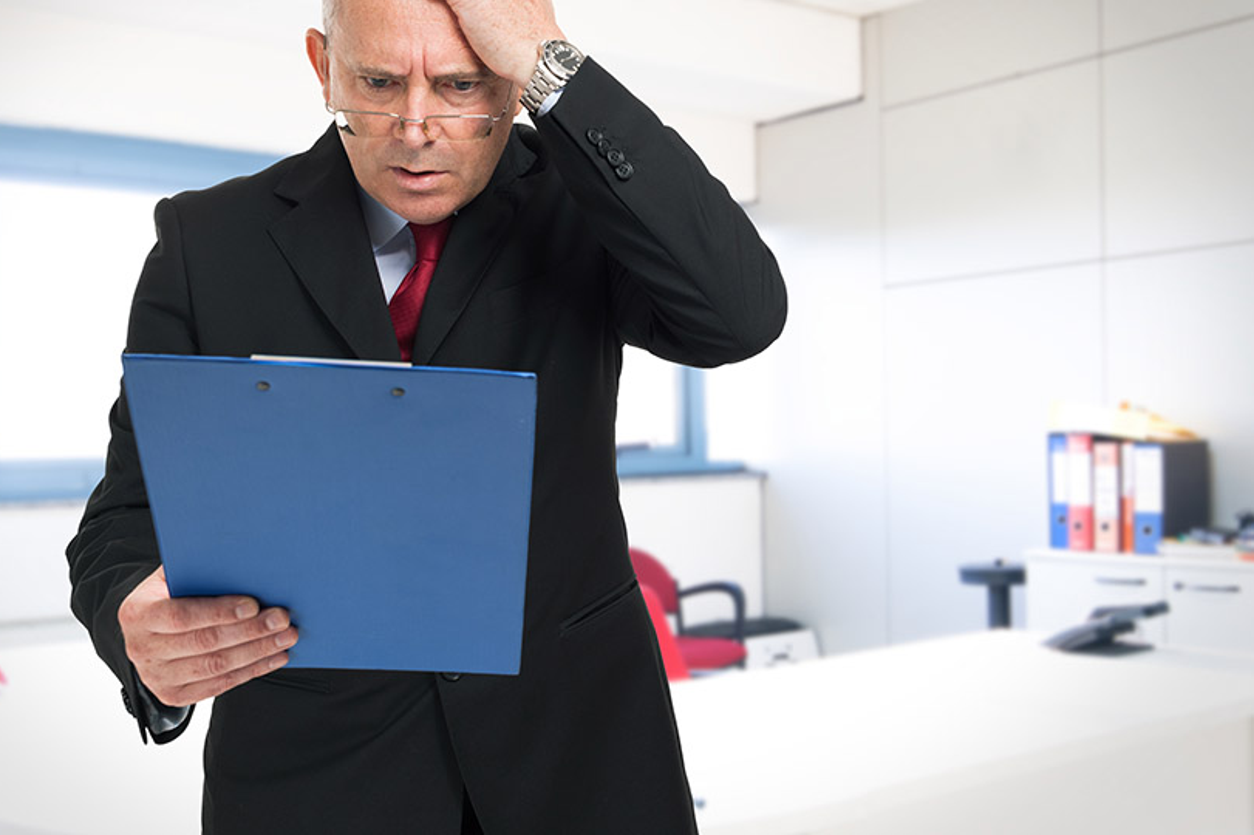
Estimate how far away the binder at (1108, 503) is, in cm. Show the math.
Edges: (1105, 440), (1107, 553)
Actual size across the view ≈ 39.1 cm
Size in pixels = √((1107 - 1105)² + (553 - 440)²) = 113 px
Focal length ≈ 1280 px
Distance from the camera = focal length · actual size / size in pixels = 1280 · 39.1 / 113 = 442.9 cm
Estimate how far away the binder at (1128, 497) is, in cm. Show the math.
Edges: (1127, 441), (1127, 553)
Actual size across the view ≈ 38.4 cm
Size in pixels = 553 - 441 = 112 px
Distance from the camera = focal length · actual size / size in pixels = 1280 · 38.4 / 112 = 438.9 cm
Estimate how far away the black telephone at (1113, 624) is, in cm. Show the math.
Edges: (1045, 646), (1169, 605)
Actual size across the view ≈ 28.8 cm
Size in pixels = √((1169 - 1045)² + (646 - 605)²) = 131 px
Distance from the camera = focal length · actual size / size in pixels = 1280 · 28.8 / 131 = 281.4 cm
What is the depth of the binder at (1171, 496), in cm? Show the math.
Edges: (1156, 441), (1155, 553)
Actual size across the view ≈ 37.6 cm
Size in pixels = √((1156 - 1155)² + (553 - 441)²) = 112 px
Distance from the camera = focal length · actual size / size in pixels = 1280 · 37.6 / 112 = 429.7 cm
